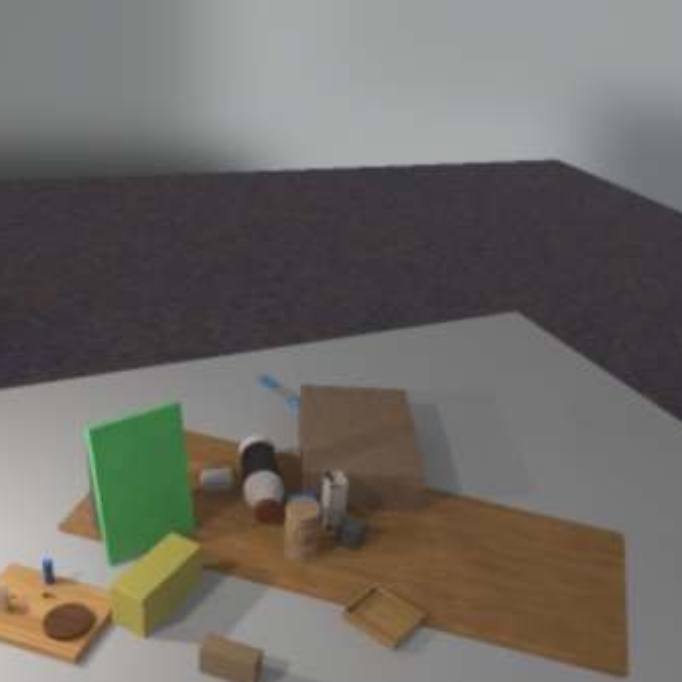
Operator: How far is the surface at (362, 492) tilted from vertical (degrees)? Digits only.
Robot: 0
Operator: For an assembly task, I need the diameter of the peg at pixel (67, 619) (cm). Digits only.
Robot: 4.7
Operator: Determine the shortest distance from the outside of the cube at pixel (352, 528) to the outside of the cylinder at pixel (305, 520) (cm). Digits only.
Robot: 2.4
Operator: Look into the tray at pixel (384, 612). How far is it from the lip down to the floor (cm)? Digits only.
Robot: 0.9
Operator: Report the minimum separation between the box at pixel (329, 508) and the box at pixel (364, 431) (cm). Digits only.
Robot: 1.5
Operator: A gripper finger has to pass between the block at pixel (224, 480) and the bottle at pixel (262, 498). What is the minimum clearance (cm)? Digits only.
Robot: 1.3
